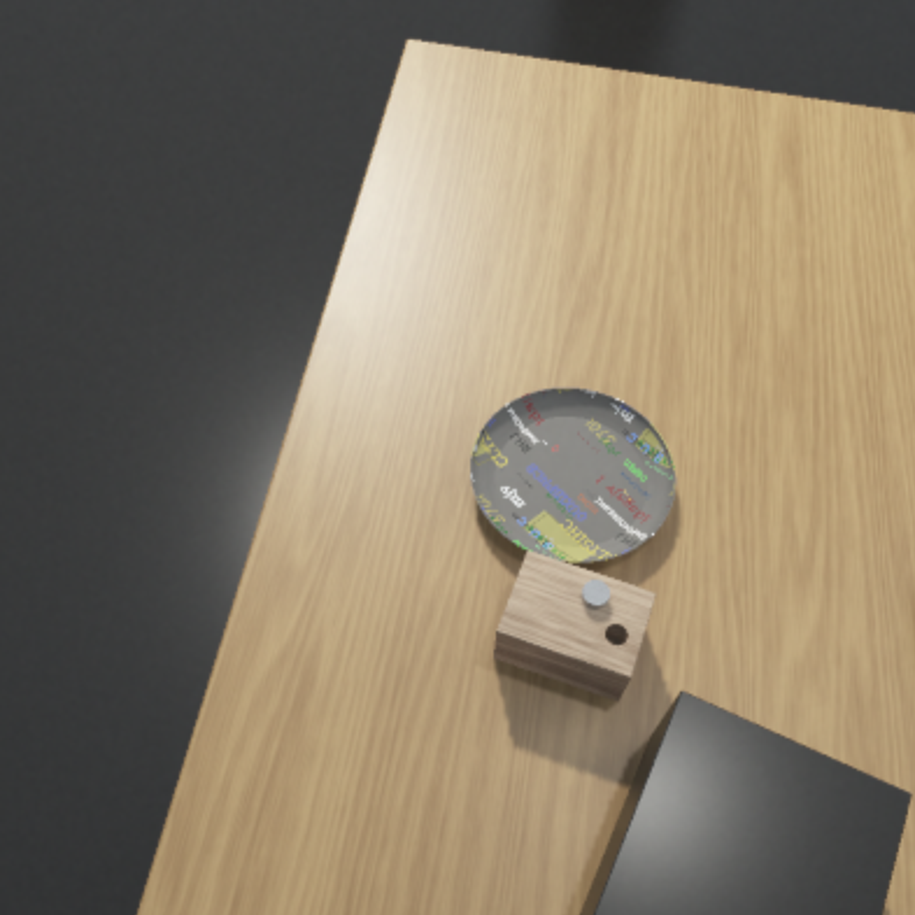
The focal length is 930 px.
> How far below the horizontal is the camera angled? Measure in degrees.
56
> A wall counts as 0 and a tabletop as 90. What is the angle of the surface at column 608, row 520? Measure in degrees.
90
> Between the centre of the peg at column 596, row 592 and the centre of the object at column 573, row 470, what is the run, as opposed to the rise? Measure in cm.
11
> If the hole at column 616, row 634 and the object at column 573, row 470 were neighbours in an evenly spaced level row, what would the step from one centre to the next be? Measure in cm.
13
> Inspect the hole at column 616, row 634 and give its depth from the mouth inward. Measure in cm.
2
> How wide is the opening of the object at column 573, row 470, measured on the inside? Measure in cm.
14
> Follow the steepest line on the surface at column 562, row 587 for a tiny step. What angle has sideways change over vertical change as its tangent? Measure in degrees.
90
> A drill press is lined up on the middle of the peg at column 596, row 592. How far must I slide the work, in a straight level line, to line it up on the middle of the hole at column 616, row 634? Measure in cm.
3
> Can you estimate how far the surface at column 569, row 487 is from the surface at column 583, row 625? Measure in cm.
13
